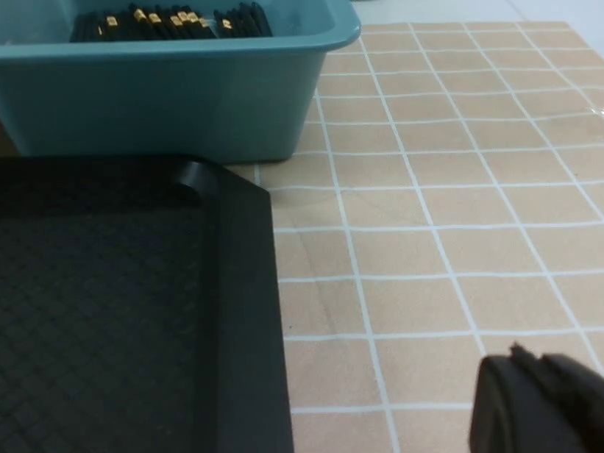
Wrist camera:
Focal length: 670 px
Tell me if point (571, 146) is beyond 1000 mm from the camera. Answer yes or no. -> no
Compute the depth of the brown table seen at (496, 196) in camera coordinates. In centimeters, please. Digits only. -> 39
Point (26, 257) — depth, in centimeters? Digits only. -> 34
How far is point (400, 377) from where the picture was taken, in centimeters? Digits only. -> 29
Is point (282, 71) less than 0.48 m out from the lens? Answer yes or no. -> yes
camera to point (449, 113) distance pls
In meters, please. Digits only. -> 0.47
